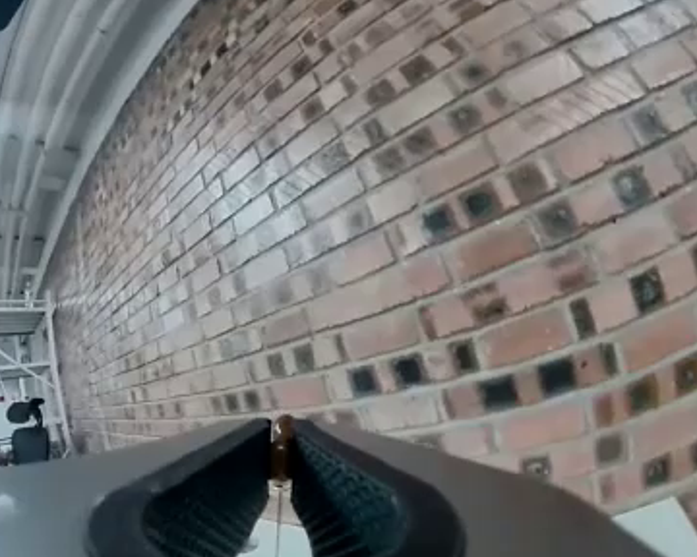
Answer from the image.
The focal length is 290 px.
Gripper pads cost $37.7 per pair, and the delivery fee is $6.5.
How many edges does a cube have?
A cube has 12 edges.

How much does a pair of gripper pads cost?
A pair of gripper pads costs $37.7.

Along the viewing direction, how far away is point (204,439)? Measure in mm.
About 80 millimeters.

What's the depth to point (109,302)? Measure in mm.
The camera is 916 millimeters from point (109,302).

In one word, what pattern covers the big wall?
Brick

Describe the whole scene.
A large wall of reddish and dark masonry fills most of the view, curved by the wide lens. Two dark gripper fingers meet at the bottom around a small brownish item. On the left there are pale pipes overhead and a light metal frame.

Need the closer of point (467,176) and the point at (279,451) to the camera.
The point at (279,451), I think.

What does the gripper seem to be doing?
It seems to be holding a small brownish item between its fingertips, though the wider task isn't clear.

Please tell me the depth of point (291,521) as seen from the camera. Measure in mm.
502 millimeters or so.

